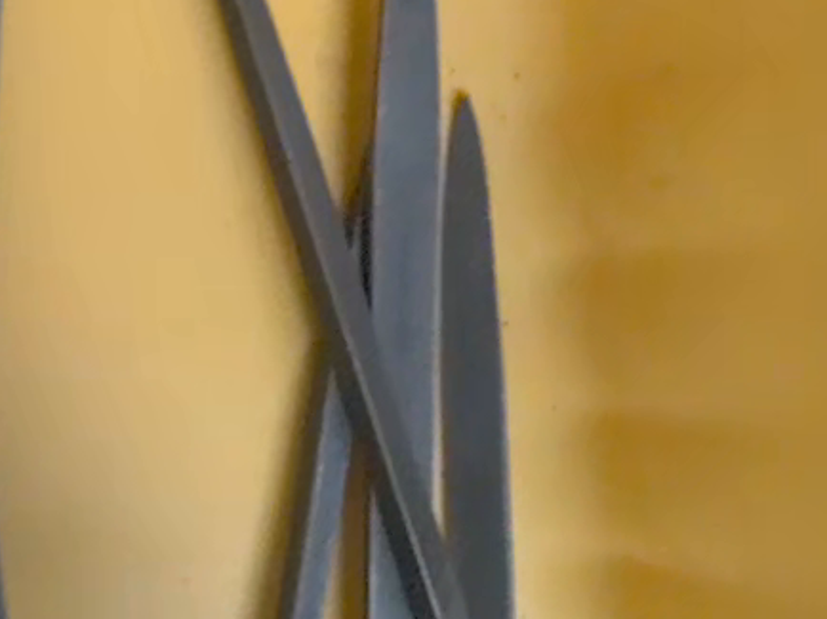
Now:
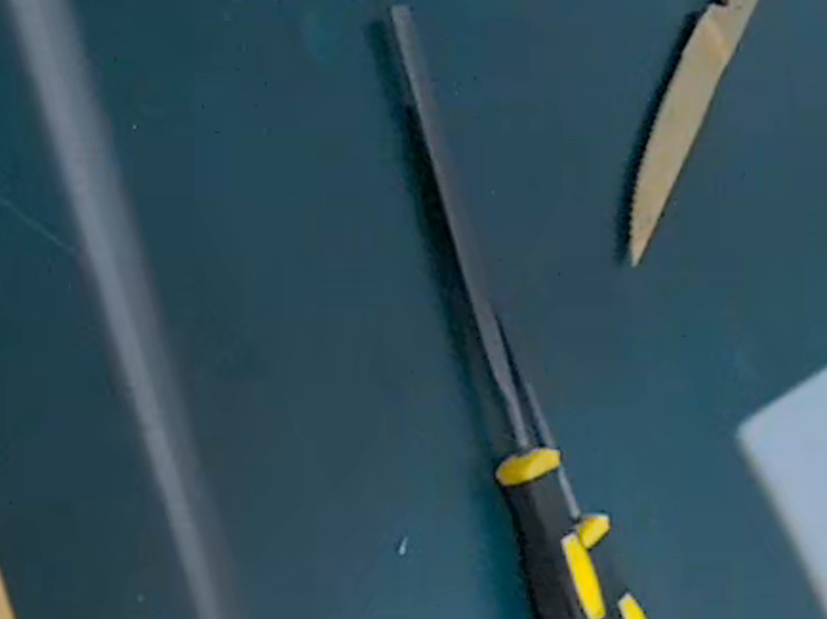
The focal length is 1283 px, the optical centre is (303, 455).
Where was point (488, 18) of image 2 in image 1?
out of view
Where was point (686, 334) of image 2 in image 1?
out of view
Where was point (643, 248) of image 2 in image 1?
out of view
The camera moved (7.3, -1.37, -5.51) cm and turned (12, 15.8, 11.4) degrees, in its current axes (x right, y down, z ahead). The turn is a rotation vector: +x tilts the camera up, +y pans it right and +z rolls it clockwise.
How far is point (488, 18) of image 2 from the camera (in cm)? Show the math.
Same point in image 1: out of view, so can't triangulate
Estimated depth ≈ 36.5 cm
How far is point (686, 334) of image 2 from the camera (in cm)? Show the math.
Same point in image 1: out of view, so can't triangulate
Estimated depth ≈ 41.2 cm
